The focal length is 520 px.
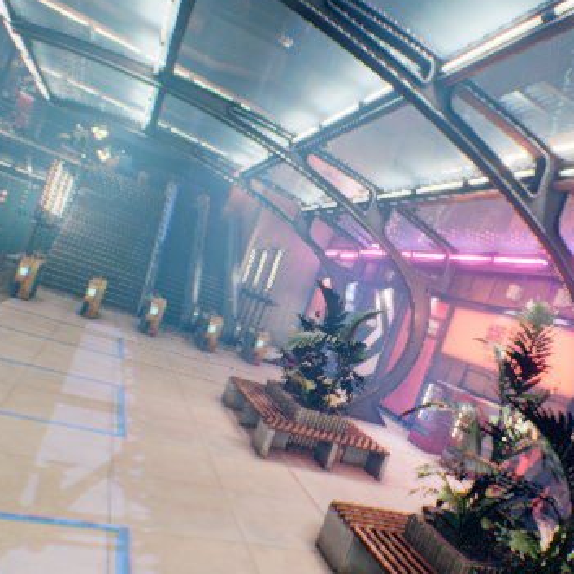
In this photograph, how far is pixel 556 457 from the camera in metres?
4.52

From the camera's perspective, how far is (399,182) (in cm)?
3389

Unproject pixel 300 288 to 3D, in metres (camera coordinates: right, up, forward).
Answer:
(0.98, -0.20, 30.73)

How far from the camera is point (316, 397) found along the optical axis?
1084cm

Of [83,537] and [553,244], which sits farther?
[553,244]

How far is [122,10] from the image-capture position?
27.8 m

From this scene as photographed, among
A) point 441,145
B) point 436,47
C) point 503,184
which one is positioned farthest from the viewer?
point 441,145

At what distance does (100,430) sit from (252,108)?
85.9 ft

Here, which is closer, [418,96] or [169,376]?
[418,96]

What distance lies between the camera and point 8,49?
4000cm

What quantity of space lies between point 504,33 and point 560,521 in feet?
19.6

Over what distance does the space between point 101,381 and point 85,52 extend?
24.9 feet

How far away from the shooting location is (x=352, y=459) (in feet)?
34.7

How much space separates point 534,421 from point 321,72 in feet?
99.2

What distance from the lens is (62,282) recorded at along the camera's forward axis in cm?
2407

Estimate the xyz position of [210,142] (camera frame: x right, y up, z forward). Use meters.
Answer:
(-5.54, 11.21, 44.49)

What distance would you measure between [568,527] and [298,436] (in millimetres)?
7152

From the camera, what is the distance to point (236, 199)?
38.8 meters

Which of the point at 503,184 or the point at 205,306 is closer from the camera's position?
the point at 503,184

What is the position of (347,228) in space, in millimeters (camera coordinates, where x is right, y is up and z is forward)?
(3756, 3343, 31005)

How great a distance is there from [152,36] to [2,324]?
67.3 ft

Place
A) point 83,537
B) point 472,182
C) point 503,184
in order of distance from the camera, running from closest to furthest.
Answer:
point 83,537, point 503,184, point 472,182

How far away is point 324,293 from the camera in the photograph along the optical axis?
12.5 meters
